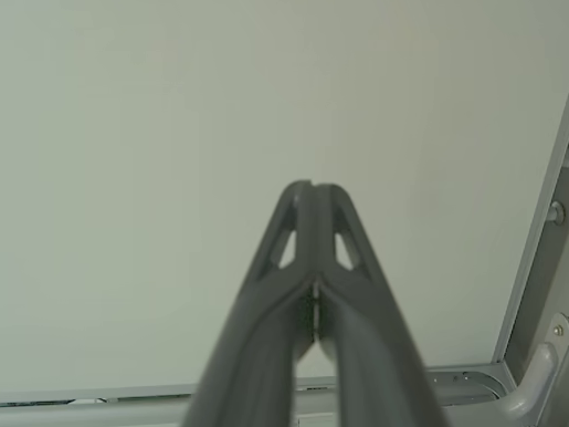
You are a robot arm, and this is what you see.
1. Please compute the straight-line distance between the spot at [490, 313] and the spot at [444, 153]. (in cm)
32.9
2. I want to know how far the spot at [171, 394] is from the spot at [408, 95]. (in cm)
62.5
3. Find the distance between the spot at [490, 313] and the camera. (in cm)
91.1
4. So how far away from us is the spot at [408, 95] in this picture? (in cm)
67.9
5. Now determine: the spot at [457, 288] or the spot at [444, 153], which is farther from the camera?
spot at [457, 288]
